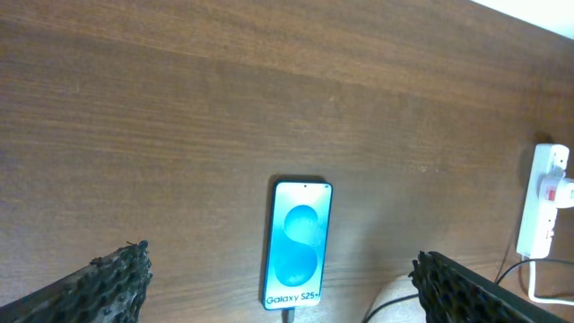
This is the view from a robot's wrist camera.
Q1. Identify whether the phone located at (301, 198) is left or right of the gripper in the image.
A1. Right, as far as I can tell.

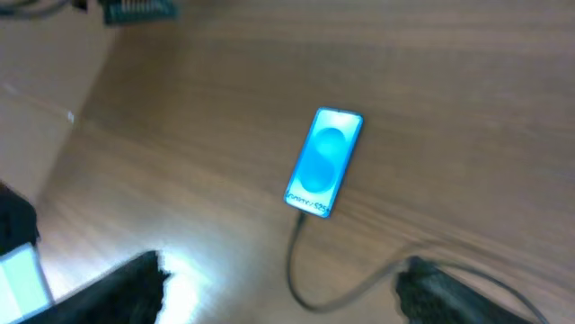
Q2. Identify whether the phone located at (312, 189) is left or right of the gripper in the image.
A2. Right, as far as I can tell.

